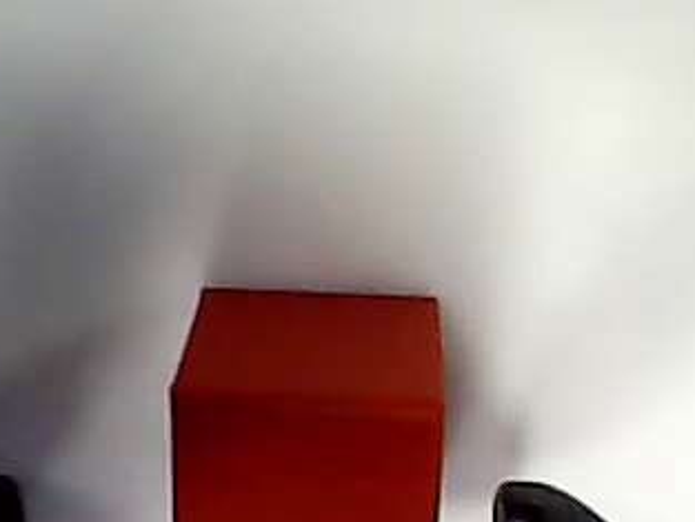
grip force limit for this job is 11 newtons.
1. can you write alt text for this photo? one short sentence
a red block sits on a pale surface, with dark gripper tips at the bottom edges.
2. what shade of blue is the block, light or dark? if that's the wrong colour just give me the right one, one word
red
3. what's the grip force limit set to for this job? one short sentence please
the grip force limit is 11 newtons.
4. what is distance of the surface at 314,63 to the camera
In cm, please. Roughly is fine.
Approx. 10 cm
5. What's the z-distance of the red cube near 311,456 from the camera in cm? Roughly is fine.
Approx. 9 cm
6. How far are the surface at 85,141 and the red cube near 311,456 from each other in cm? Roughly is fine.
Approx. 3 cm
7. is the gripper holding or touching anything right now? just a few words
nothing that i can see
8. From where this photo was taken, how far away is the spot near 316,81 in cm? Roughly is fine.
Approx. 10 cm
